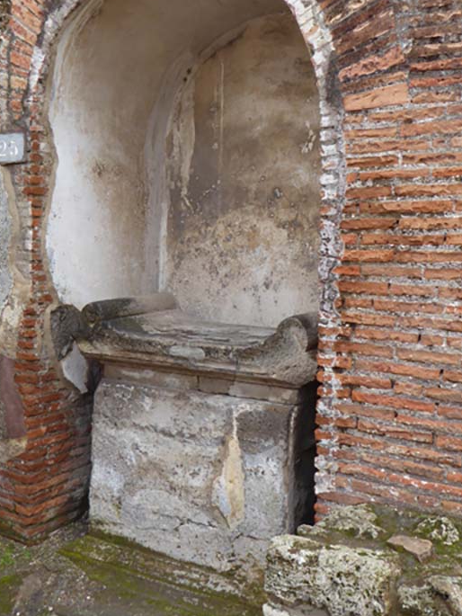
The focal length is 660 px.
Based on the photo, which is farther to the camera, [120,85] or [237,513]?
[120,85]

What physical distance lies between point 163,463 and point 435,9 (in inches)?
108

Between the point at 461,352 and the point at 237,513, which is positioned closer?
the point at 461,352

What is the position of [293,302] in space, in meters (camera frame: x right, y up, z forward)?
(0.40, 0.04, 4.36)

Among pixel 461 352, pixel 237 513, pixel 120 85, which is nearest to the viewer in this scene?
pixel 461 352

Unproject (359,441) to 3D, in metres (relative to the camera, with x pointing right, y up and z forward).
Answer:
(0.57, -0.58, 3.02)

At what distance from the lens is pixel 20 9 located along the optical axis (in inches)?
150

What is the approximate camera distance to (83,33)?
3844 millimetres

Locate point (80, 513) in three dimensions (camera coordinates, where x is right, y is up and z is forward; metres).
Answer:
(-1.00, -1.36, 4.48)

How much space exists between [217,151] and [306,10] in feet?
5.50

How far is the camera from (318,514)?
313 centimetres

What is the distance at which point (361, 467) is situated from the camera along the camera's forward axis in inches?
119

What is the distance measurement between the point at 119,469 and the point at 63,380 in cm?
66

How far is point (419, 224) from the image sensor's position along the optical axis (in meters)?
2.81

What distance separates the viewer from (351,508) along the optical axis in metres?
2.90

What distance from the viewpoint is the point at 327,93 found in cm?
301

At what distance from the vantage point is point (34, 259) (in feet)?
13.0

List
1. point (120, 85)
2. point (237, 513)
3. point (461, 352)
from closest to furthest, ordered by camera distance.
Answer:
1. point (461, 352)
2. point (237, 513)
3. point (120, 85)

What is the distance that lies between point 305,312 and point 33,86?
2169 mm

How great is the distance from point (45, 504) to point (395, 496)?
7.58ft

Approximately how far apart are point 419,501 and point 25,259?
8.38 ft

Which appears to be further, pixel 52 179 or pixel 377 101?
pixel 52 179

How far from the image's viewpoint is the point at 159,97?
4679 mm
